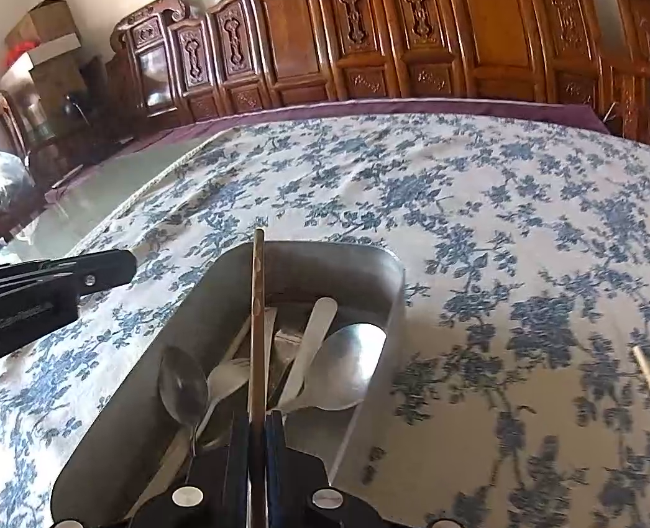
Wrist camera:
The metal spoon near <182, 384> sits 0.19 m from the camera.
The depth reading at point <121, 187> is 0.64 m.
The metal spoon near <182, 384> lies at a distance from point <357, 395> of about 0.10 m.
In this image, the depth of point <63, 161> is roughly 1.45 m.
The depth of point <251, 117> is 1.32 m.
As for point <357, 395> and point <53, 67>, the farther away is point <53, 67>.
